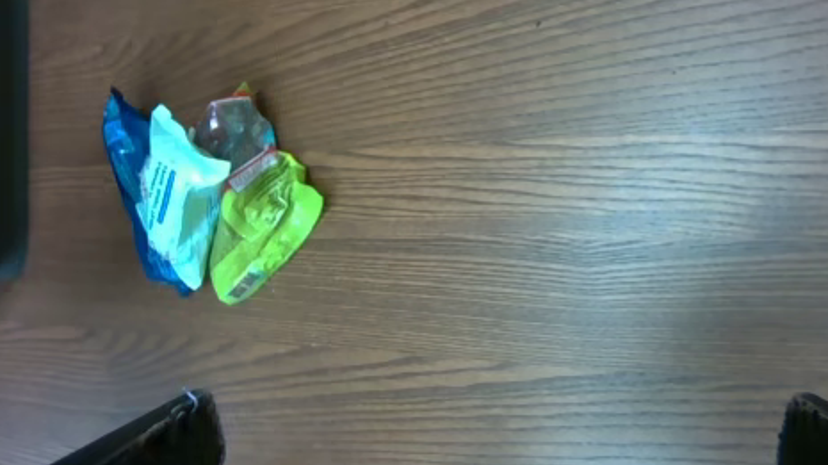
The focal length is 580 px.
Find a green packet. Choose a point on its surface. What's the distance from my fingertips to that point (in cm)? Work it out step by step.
Where the fingertips would meet: at (495, 423), depth ≈ 9.5 cm
Green packet: at (271, 205), depth ≈ 46.0 cm
Ahead = object depth - fingertip depth = 46.0 - 9.5 = 36.5 cm
Right of the fingertips ≈ -18.0 cm
Down from the fingertips ≈ -3.9 cm
Distance = sqrt(ahead^2 + right^2 + down^2) = sqrt(36.5^2 + (-18.0)^2 + (-3.9)^2) = 40.9 cm
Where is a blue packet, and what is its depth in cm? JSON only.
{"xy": [123, 123], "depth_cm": 50.4}
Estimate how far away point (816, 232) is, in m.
0.36
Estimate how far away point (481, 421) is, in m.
0.43
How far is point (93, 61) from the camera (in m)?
0.58
